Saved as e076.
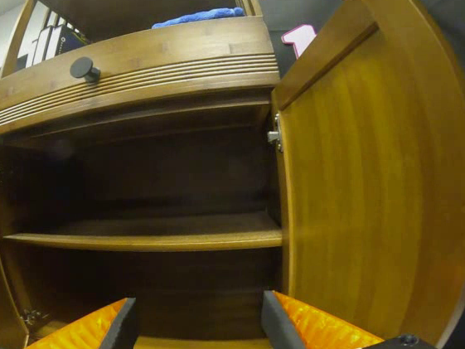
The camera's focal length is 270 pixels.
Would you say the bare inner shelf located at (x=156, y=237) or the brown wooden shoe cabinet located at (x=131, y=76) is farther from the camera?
the bare inner shelf
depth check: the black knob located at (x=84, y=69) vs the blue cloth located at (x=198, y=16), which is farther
the blue cloth
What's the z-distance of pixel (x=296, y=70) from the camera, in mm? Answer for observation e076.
236 mm
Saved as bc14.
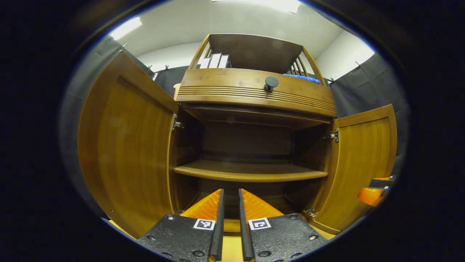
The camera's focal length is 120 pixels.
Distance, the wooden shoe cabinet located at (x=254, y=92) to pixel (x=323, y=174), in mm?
387 mm
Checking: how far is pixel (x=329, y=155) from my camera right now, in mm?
299 mm
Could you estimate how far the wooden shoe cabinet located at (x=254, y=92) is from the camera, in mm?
298 mm
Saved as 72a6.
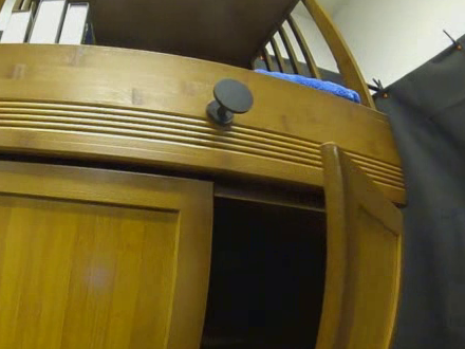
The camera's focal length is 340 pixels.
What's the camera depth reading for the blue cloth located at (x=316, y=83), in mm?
479 mm
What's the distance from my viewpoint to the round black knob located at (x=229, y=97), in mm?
315 mm
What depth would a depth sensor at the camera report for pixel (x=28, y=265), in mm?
233 mm
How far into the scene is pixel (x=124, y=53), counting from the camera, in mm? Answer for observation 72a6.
339 mm
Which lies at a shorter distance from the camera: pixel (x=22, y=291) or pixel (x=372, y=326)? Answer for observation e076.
pixel (x=372, y=326)
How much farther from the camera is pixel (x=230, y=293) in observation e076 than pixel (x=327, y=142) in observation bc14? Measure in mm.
416 mm
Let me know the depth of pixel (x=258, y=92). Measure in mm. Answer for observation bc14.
298 mm
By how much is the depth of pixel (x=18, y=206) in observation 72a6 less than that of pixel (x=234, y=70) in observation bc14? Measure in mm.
80 mm
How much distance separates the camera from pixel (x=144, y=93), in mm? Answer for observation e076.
351 mm
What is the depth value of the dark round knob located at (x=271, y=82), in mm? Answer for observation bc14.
262 mm
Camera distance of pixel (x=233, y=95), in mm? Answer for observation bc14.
299 mm
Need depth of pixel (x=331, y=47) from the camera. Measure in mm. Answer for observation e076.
158 mm
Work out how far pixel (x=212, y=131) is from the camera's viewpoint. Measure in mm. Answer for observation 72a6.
338 mm
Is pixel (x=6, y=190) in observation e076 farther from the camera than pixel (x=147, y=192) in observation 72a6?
yep
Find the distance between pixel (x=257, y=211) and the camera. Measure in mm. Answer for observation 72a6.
384 mm
